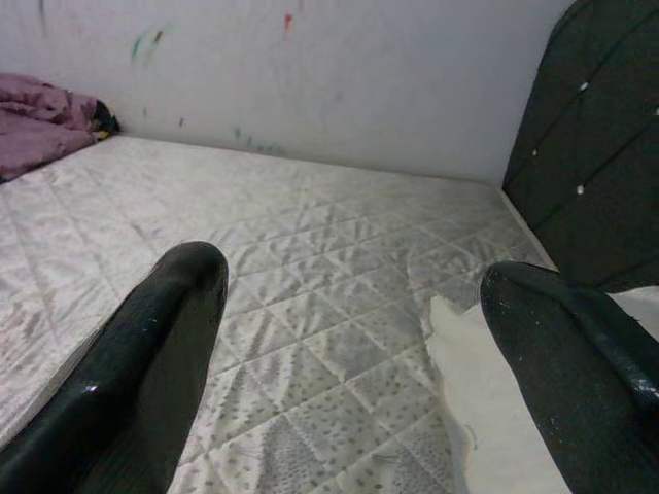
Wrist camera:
Prompt: I need to know which is nearer the camera, the spot at column 285, row 176 or the spot at column 123, row 359.
A) the spot at column 285, row 176
B) the spot at column 123, row 359
Response: B) the spot at column 123, row 359

Prompt: Is it the spot at column 83, row 172 or the spot at column 206, row 260 that's closer to the camera?
A) the spot at column 206, row 260
B) the spot at column 83, row 172
Response: A) the spot at column 206, row 260

Prompt: What distance separates the spot at column 126, row 202 from the camera?
A) 0.48 m
B) 0.24 m
C) 0.12 m
D) 0.96 m
Response: D) 0.96 m

Prompt: How far is the spot at column 87, row 209 from where the picture was taken?
A) 0.65 m
B) 0.91 m
Response: B) 0.91 m

Prompt: What's the length of the vector from the spot at column 123, row 359 to the spot at column 285, row 176?
A) 1.98 m
B) 3.42 m
C) 1.14 m
D) 5.93 m
Response: C) 1.14 m

Prompt: Does the spot at column 120, row 239 lie beyond 1.7 m of the camera?
A) No
B) Yes
Response: A) No

